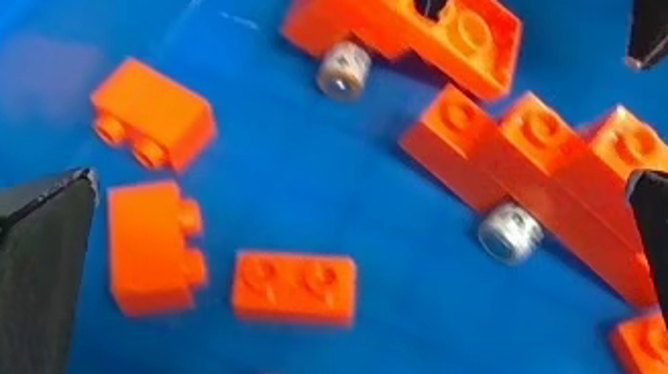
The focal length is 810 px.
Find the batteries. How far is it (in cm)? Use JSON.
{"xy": [510, 230], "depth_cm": 20.1}
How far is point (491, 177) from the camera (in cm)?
20.2
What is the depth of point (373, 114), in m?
0.237
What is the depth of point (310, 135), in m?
0.234
